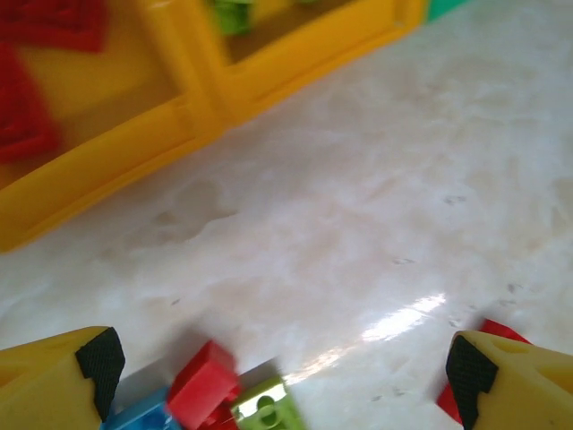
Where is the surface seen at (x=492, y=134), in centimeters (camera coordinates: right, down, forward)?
(13.8, -5.4, 22.7)

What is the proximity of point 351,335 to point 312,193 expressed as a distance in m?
0.089

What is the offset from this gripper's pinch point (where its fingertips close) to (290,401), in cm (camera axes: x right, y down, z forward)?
(0.5, 7.0, 10.5)

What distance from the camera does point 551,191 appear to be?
0.765 ft

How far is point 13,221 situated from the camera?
151mm

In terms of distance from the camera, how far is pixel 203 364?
0.562 feet

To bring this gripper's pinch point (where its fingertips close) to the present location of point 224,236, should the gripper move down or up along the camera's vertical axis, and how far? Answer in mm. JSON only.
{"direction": "up", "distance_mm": 24}

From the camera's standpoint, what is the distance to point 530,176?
231mm

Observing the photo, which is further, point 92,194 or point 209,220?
point 209,220

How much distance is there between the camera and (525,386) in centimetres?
6.5

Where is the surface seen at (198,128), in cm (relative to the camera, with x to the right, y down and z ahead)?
(-3.8, -4.2, 16.4)

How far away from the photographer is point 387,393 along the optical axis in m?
0.216

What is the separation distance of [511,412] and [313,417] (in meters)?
0.164

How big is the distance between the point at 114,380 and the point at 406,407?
192mm

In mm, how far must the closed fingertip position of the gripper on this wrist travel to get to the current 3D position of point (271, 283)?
113

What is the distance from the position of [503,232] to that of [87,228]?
254 mm

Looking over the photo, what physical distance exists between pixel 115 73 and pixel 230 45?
2.56 inches

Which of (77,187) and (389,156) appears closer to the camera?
(77,187)

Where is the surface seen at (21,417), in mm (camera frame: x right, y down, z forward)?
(-45, 35, 61)

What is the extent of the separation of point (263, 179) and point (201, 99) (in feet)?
0.212

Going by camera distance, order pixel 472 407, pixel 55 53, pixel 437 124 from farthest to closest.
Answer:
1. pixel 437 124
2. pixel 55 53
3. pixel 472 407

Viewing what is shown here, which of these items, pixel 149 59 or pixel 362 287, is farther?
pixel 362 287

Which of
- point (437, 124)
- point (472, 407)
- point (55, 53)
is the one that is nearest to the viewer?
point (472, 407)

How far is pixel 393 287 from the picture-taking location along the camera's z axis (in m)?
0.217

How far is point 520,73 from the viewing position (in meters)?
0.230

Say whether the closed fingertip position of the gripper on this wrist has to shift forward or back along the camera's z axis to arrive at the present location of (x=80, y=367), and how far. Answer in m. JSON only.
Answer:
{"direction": "back", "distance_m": 0.017}

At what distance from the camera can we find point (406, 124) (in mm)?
218
